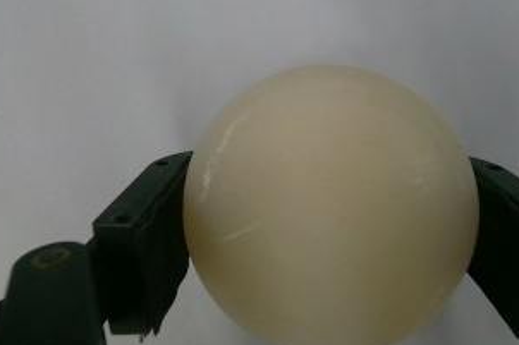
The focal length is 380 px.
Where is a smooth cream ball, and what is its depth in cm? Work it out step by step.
Position in the image: (332, 193)
Edge pixels: (184, 209), (476, 209)
Apparent size = 476 - 184 = 292 px
Actual size ~ 5.3 cm
Distance = focal length * actual size / apparent size = 380 * 5.3 / 292 = 6.9 cm
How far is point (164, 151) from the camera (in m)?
0.11
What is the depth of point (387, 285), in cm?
7.4
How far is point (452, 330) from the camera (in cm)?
11.2
